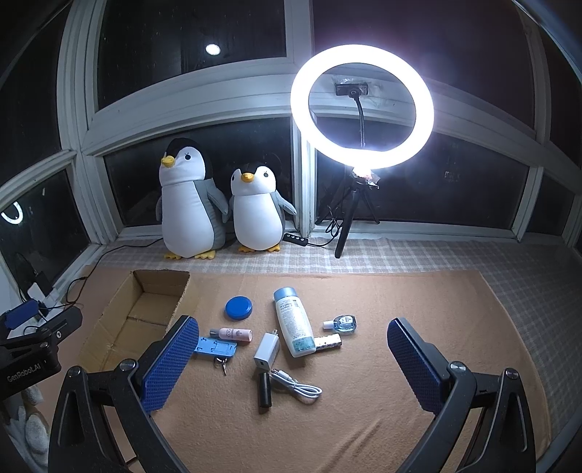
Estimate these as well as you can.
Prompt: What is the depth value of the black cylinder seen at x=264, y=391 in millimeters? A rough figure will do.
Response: 267 millimetres.

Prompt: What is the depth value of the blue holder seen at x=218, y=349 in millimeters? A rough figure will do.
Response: 326 millimetres.

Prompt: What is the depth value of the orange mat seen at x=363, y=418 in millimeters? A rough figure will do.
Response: 237 millimetres.

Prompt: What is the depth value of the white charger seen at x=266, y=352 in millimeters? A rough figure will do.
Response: 301 millimetres.

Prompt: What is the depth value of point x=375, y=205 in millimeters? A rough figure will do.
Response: 611 millimetres.

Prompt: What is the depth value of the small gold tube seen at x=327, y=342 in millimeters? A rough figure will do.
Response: 335 millimetres.

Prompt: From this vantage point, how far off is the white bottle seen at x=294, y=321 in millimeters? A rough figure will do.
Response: 346 millimetres.

